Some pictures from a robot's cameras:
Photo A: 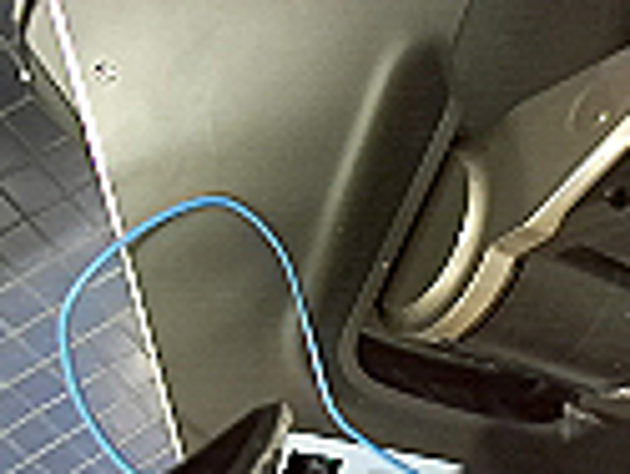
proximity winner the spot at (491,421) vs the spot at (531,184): spot at (531,184)
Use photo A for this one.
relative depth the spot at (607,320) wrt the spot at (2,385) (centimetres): -34
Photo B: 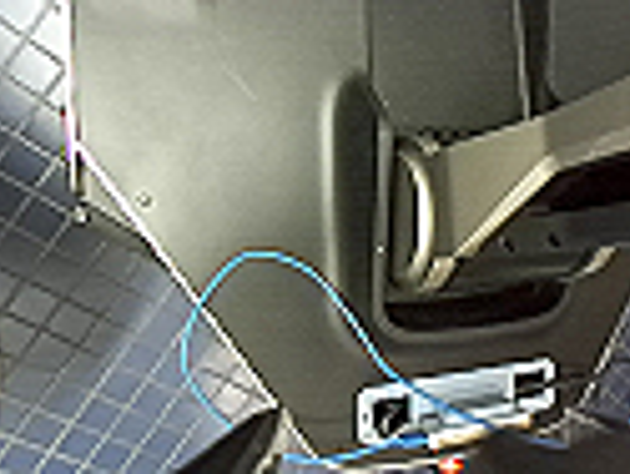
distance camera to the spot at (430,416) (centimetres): 42
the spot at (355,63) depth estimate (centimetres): 38
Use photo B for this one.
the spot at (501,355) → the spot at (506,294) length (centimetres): 6
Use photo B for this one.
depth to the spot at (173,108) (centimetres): 35
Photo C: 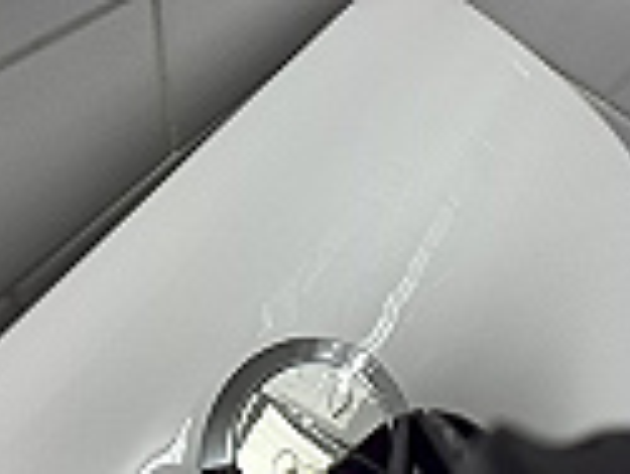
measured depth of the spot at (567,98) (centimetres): 22
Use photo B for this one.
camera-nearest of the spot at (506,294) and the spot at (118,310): spot at (506,294)
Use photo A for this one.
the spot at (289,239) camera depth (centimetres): 28
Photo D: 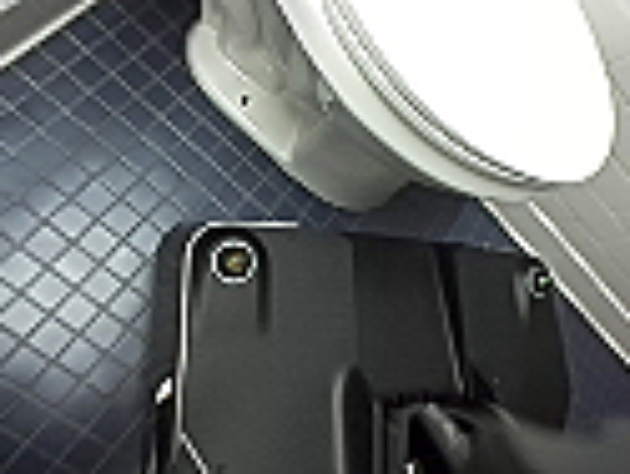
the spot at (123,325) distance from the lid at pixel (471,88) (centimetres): 64
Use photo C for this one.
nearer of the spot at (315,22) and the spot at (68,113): spot at (68,113)
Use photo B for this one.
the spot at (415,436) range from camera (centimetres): 40
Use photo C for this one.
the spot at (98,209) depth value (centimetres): 18
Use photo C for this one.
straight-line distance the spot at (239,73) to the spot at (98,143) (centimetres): 7
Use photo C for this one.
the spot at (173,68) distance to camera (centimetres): 18
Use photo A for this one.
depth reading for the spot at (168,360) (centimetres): 28
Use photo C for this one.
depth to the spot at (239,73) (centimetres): 21
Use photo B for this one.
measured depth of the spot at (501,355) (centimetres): 44
